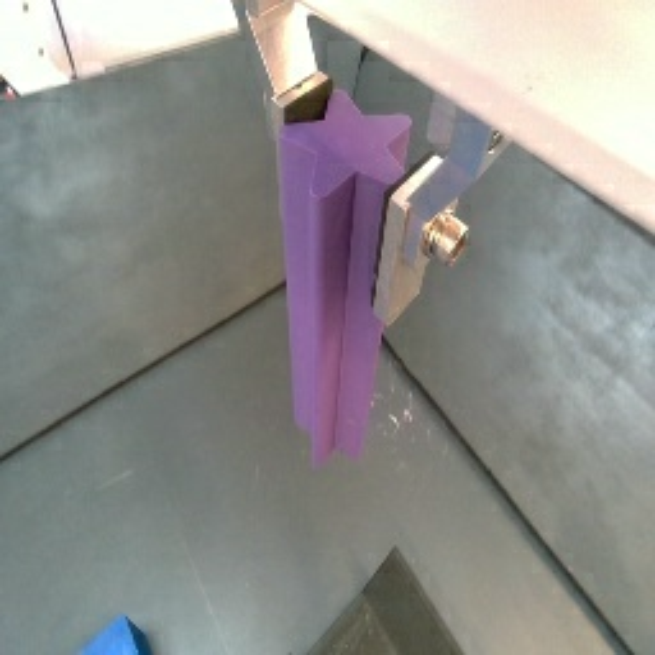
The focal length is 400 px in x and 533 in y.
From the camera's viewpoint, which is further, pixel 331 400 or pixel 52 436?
pixel 52 436

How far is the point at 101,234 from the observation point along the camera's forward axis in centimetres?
37.4

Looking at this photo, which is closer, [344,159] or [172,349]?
[344,159]

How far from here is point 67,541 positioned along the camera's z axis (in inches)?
12.73

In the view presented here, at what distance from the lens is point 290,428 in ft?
1.273

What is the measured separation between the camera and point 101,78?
367mm

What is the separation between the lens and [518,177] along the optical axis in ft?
1.235

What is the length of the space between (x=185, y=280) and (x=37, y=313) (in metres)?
0.131

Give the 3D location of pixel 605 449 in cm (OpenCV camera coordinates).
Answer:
(23.4, 7.3, 32.5)

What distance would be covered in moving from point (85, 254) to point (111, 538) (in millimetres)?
192

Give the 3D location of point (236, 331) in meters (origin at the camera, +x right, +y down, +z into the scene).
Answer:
(-0.091, 0.001, 0.441)

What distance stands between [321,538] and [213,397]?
5.79 inches

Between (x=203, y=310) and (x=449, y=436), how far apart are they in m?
0.271

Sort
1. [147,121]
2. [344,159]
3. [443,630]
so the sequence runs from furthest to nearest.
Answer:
[147,121] > [443,630] > [344,159]

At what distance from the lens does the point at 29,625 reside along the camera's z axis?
29.3 centimetres

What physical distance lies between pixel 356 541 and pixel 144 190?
316 millimetres

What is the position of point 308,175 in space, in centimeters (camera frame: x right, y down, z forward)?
(-0.4, -3.9, 13.4)

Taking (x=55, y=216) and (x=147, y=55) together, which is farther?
(x=147, y=55)

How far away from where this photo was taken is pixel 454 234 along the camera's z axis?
0.109 metres

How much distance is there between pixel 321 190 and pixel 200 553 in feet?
0.924

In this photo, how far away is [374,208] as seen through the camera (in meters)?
0.132

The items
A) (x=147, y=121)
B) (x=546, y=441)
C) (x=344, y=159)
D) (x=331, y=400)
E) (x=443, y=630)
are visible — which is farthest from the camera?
(x=147, y=121)

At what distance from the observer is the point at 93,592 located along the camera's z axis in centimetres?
30.7
